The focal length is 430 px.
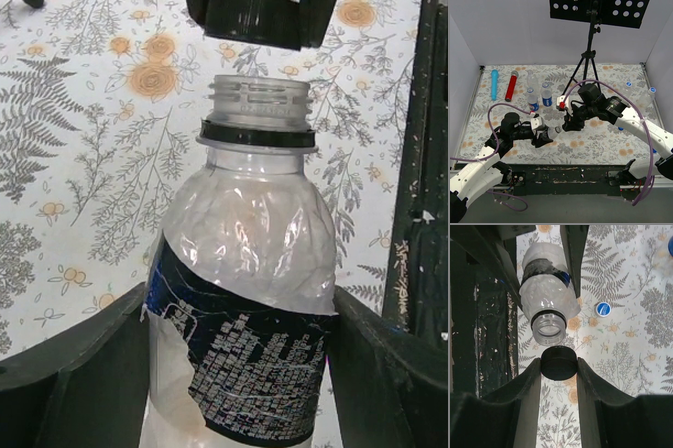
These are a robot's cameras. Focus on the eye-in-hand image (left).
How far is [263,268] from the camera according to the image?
100 mm

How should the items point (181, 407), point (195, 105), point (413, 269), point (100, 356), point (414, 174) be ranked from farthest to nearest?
1. point (195, 105)
2. point (414, 174)
3. point (413, 269)
4. point (181, 407)
5. point (100, 356)

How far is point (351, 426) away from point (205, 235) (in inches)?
2.45

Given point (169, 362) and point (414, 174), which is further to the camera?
point (414, 174)

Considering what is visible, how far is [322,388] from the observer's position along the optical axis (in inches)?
11.23

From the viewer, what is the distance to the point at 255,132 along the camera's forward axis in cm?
10.2

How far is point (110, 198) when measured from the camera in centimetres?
35.4

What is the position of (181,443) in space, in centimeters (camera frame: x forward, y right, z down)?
(11.8, -1.2, 6.1)

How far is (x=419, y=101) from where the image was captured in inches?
15.44

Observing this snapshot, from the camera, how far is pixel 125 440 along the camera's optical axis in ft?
0.354

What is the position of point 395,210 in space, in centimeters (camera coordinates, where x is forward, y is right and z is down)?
(34.7, 14.0, -1.1)

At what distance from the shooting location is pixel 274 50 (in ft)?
1.384

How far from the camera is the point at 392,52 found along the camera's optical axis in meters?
0.418

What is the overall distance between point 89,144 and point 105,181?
40 millimetres

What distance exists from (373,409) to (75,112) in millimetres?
371

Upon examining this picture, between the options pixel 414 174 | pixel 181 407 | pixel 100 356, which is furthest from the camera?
pixel 414 174

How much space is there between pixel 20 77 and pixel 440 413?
44.7 cm

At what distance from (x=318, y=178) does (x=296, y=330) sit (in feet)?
0.885

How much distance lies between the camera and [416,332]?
12.02 inches

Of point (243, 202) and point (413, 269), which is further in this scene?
point (413, 269)

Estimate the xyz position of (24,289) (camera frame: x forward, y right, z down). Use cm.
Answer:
(32.1, -14.6, 4.9)

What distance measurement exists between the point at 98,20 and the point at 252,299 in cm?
43.1

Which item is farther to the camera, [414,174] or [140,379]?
[414,174]
